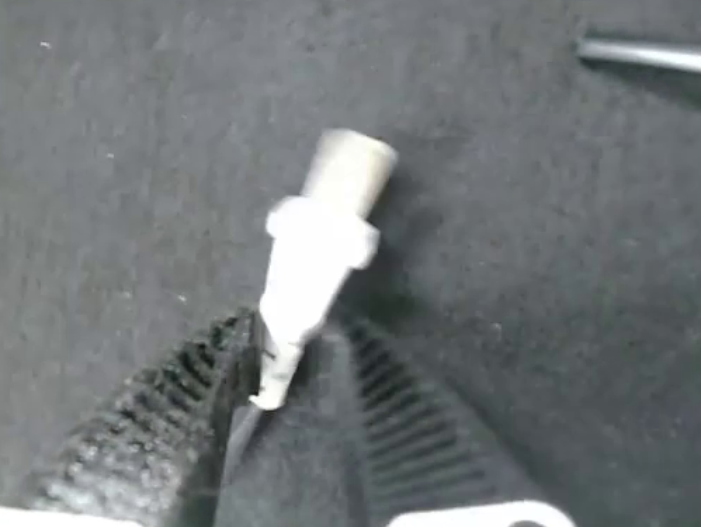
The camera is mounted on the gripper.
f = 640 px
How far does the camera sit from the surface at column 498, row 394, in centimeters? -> about 12.2 cm
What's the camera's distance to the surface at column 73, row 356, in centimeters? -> about 14.3 cm
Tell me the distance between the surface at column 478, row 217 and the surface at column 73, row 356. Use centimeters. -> about 9.4 cm
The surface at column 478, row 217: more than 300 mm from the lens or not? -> no
